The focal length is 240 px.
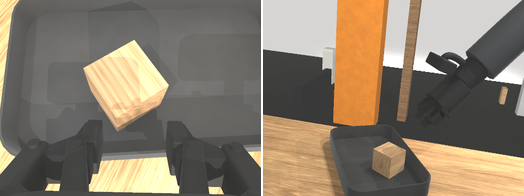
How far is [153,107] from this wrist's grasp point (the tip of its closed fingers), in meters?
0.112

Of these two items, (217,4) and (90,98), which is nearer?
(90,98)

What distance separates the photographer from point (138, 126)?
0.221 meters

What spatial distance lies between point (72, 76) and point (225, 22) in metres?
0.172

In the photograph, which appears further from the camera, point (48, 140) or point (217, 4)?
point (217, 4)

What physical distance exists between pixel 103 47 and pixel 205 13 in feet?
0.385

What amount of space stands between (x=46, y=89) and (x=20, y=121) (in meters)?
0.037

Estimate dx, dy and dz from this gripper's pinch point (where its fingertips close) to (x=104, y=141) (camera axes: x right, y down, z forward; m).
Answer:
(-0.025, 0.021, 0.105)

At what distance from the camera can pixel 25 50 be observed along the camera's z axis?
244 millimetres

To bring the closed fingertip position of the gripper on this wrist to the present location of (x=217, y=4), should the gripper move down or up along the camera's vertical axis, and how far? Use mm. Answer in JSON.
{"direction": "up", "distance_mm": 118}

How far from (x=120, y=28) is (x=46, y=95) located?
0.102m

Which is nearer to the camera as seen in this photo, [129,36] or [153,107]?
[153,107]

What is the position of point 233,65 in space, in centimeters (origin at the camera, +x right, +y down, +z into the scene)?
(10.4, -3.3, 24.5)

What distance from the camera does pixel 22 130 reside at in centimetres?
21.7

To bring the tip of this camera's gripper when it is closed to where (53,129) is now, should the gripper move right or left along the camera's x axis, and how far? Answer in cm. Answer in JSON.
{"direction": "left", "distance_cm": 7.1}

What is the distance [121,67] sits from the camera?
0.188 m

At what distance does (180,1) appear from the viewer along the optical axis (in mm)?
255

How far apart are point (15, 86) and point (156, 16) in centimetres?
15.8

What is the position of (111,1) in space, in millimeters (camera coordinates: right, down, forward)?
(-19, -99, 249)

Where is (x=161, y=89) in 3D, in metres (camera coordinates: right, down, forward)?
(0.023, -0.007, 0.183)

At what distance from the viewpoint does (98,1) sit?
9.73 inches

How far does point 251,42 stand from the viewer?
254mm

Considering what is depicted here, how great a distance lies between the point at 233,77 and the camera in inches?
9.45

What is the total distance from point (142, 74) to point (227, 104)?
0.318ft

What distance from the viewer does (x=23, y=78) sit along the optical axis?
233 millimetres
